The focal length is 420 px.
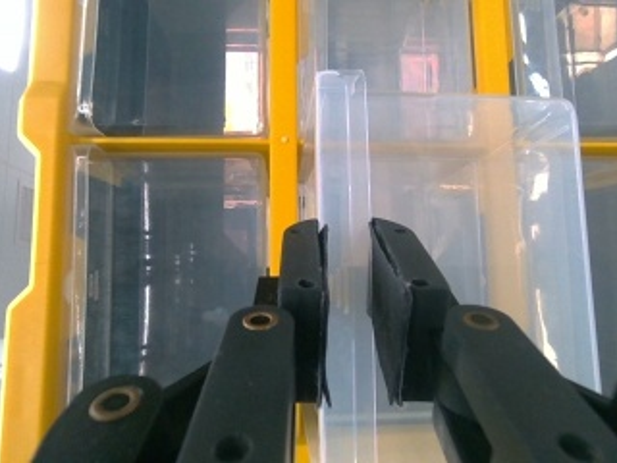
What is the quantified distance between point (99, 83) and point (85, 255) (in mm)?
72

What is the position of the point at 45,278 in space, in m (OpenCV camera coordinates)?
(-0.100, 0.018, 0.156)

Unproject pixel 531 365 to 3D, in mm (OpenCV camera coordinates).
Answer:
(33, 20, 62)

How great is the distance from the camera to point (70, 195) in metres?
0.166

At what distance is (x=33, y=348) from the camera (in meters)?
0.151

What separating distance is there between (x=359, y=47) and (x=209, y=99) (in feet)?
0.238

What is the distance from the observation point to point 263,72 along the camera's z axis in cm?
18.8

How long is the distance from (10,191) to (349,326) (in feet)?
5.684

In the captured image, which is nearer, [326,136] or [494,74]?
[326,136]

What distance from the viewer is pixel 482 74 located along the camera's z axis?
0.188 m

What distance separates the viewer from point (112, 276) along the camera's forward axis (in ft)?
0.564

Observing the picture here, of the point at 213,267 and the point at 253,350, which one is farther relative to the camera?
the point at 213,267

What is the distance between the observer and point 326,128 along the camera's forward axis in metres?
0.095

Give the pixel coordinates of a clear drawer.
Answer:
[440, 240]

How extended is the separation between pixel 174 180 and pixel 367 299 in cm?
11.9

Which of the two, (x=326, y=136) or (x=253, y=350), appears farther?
(x=326, y=136)

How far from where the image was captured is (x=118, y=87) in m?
0.179

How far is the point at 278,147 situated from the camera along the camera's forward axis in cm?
17.8
